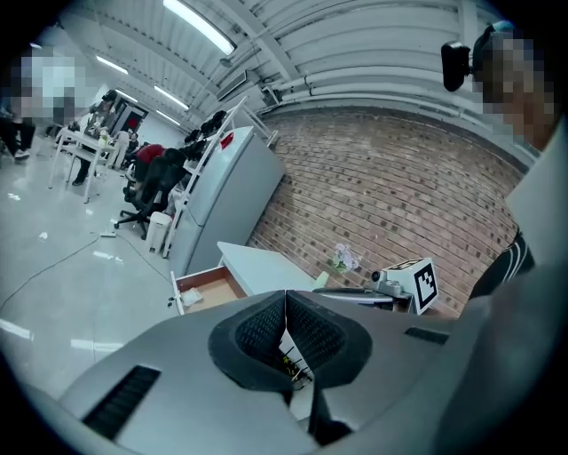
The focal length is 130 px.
which of point 197,283 and point 311,234 does the camera see from farther away
point 311,234
Point 210,298 — depth? No need to be exact.
65 cm
Distance from point 391,235 to point 302,304? No need to be exact.
101 cm
How distant is point 197,283 from point 295,161? No need to be exact.
145 cm
How far is point 295,161 from where the picture was taken? No need to be exact.
142 cm
whats closer to the camera point 302,304 or point 306,112
point 302,304
